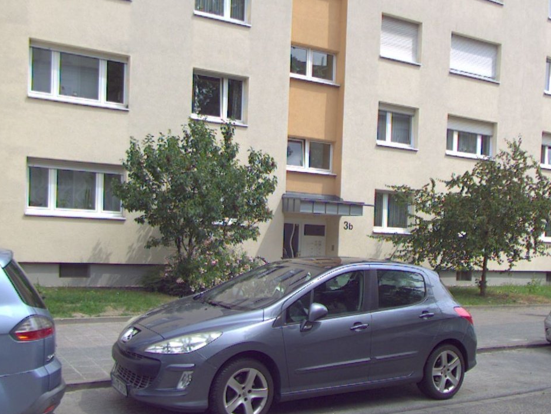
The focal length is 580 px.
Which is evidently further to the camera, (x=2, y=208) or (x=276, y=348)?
(x=2, y=208)

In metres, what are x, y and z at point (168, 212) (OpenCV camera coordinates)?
(-2.48, 0.13, 13.41)

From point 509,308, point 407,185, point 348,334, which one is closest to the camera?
point 348,334

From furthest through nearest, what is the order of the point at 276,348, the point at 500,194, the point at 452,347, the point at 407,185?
the point at 407,185, the point at 500,194, the point at 452,347, the point at 276,348

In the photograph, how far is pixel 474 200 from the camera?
17035mm

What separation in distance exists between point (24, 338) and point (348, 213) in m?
15.3

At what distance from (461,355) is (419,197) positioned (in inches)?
470

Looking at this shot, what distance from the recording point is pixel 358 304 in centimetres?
594

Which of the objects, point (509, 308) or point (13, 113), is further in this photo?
point (509, 308)

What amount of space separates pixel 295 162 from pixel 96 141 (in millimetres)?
8147

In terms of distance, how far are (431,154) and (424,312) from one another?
15074mm

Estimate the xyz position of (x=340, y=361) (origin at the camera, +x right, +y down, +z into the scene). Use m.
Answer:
(0.65, 1.47, 5.67)

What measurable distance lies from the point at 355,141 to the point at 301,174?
2115 millimetres

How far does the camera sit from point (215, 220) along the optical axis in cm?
1581

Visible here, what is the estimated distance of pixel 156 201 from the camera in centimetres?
1306

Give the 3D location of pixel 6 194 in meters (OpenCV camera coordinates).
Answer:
(-6.52, -0.30, 13.93)

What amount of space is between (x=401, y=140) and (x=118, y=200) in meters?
9.94

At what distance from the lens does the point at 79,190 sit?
1529cm

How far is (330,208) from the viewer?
17238mm

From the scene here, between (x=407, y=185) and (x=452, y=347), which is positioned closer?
(x=452, y=347)

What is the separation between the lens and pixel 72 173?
15285 millimetres

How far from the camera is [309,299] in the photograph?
17.9 ft

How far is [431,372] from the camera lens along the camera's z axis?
6.50 m
